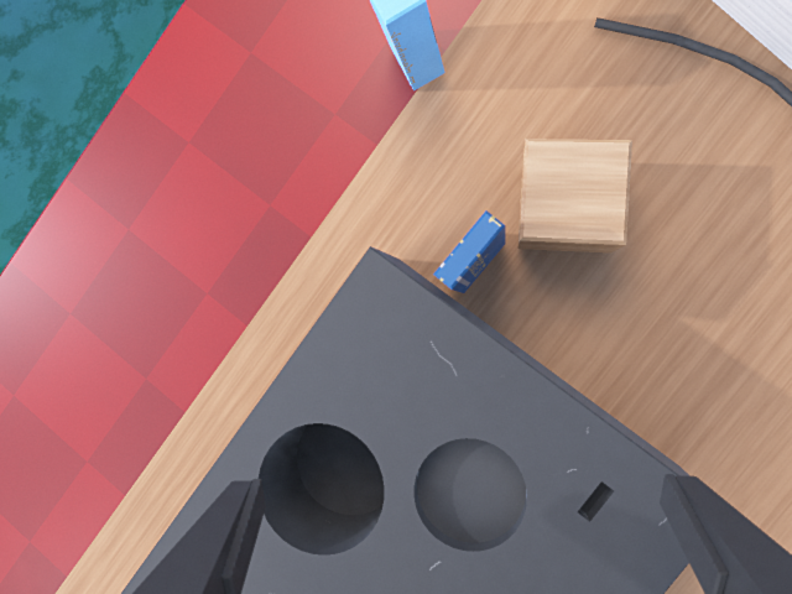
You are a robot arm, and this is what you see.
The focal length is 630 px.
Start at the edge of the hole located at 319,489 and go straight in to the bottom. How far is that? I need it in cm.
4
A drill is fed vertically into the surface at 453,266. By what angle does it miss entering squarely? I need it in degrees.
1
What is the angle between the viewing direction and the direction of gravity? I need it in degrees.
10
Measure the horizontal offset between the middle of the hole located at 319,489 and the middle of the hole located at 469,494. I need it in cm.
4
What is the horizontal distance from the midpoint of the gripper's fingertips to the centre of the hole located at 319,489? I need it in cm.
5
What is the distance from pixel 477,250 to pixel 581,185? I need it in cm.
5
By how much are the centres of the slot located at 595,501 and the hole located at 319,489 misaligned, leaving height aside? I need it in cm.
8
